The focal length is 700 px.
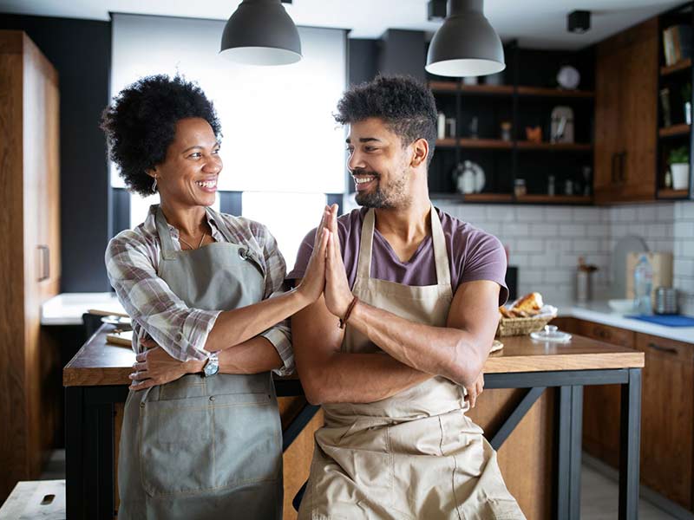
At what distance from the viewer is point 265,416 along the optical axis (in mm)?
1834

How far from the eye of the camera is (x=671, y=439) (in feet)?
12.6

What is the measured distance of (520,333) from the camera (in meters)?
2.68

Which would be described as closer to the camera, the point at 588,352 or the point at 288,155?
the point at 588,352

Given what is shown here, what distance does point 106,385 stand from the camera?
2011 mm

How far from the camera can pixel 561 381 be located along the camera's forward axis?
2.32m

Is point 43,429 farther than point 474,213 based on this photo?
No

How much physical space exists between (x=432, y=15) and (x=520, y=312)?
2.26 m

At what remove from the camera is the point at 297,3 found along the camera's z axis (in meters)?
4.39

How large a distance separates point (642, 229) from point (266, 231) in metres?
3.88

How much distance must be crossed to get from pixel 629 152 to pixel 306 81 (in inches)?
90.3

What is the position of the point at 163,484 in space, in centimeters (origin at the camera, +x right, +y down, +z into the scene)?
(-45, 56, 175)

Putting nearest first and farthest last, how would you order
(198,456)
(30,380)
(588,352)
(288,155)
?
(198,456) < (588,352) < (30,380) < (288,155)

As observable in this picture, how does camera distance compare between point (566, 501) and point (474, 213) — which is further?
point (474, 213)

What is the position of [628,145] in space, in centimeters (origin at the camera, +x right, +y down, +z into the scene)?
(192, -79, 479)

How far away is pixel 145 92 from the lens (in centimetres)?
189

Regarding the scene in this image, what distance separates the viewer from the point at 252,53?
2945 millimetres

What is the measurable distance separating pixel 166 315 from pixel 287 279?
36cm

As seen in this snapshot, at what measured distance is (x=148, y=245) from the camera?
1821 mm

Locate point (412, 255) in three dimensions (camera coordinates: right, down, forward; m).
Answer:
(0.19, -0.01, 2.00)

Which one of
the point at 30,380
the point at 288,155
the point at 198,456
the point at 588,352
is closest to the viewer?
the point at 198,456

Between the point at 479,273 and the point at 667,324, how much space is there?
2.53 meters

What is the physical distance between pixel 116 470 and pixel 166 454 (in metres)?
0.72
